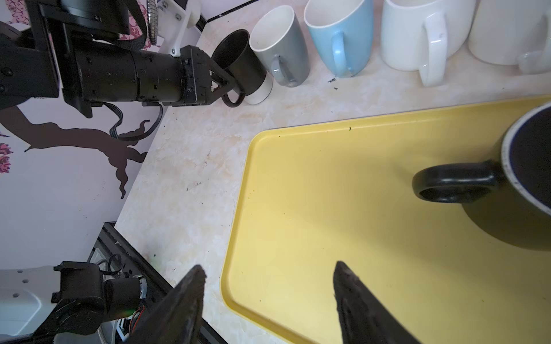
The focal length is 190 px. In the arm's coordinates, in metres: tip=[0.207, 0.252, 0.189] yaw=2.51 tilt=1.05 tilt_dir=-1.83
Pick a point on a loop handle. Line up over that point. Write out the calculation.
Loop handle: pixel (452, 179)
Where the gripper would land: (348, 274)
Gap right in the image ≈ 0.102 m
Gap up in the image ≈ 0.060 m
Image right, in the arm's axes = (cos(yaw), sin(yaw)) = (cos(2.51), sin(2.51)) = (-0.807, 0.590)
Image up, in the arm's axes = (-sin(yaw), cos(yaw)) = (-0.590, -0.807)
Move = gap right × image right + gap up × image up = 0.102 × (-0.807, 0.590) + 0.060 × (-0.590, -0.807) = (-0.118, 0.012) m
Goal = tip + move = (0.207, 0.252) + (-0.118, 0.012) = (0.089, 0.264) m
Length of the move = √((-0.118)² + 0.012²) = 0.119 m
Lined up already (within 0.02 m)? 0.119 ≥ 0.02, so no
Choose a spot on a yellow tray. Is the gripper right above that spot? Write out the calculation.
Yellow tray: pixel (312, 193)
Where the gripper would land: (348, 274)
Gap right in the image ≈ -0.032 m
Gap up in the image ≈ 0.098 m
Image right, in the arm's axes = (cos(yaw), sin(yaw)) = (cos(2.51), sin(2.51)) = (-0.807, 0.590)
Image up, in the arm's axes = (-sin(yaw), cos(yaw)) = (-0.590, -0.807)
Move = gap right × image right + gap up × image up = -0.032 × (-0.807, 0.590) + 0.098 × (-0.590, -0.807) = (-0.032, -0.098) m
Goal = tip + move = (0.207, 0.252) + (-0.032, -0.098) = (0.175, 0.154) m
Length of the move = √((-0.032)² + (-0.098)²) = 0.103 m
Lined up (within 0.02 m)? 0.103 ≥ 0.02, so no
